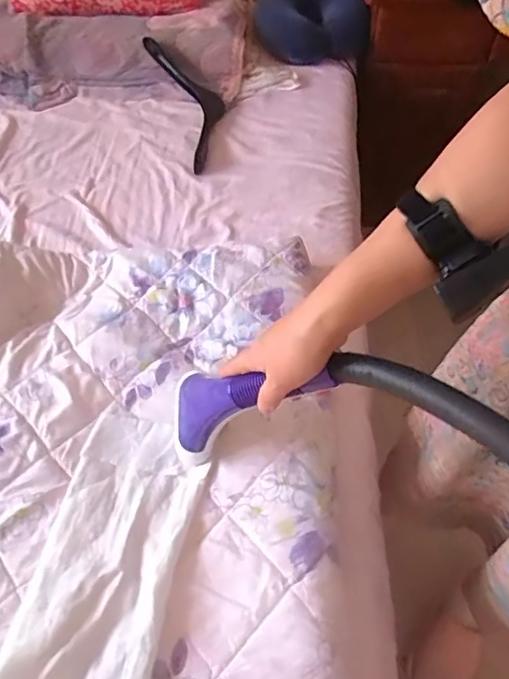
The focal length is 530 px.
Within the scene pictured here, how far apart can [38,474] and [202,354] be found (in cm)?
24.0

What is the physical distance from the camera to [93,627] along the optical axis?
55.6cm

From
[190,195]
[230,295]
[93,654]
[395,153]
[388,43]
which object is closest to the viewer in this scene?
[93,654]

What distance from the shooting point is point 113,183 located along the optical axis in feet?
3.406

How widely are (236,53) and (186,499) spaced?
1006mm

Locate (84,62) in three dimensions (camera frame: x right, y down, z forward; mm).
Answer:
(-418, -686, 1266)

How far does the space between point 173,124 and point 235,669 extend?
100.7 centimetres

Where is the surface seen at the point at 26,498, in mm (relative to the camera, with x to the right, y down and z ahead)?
(-257, 175, 643)

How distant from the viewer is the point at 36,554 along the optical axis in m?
0.617

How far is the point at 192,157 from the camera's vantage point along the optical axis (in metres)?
1.059

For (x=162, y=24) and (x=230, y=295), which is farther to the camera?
(x=162, y=24)

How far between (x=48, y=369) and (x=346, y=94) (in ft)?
2.928

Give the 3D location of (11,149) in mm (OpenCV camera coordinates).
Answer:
(-526, -418, 1146)

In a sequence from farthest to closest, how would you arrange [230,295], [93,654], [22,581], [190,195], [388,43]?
[388,43] > [190,195] > [230,295] > [22,581] > [93,654]

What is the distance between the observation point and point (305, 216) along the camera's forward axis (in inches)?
37.20

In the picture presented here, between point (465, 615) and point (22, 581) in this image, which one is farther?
point (465, 615)

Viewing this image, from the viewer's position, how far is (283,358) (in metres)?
0.461

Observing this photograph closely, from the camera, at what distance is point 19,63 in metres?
1.260

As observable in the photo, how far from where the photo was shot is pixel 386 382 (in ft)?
1.410

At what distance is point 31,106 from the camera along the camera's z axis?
1.240m

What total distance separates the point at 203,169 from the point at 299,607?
2.581ft

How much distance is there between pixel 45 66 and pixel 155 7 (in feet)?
1.008

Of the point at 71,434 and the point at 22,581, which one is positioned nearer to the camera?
the point at 22,581
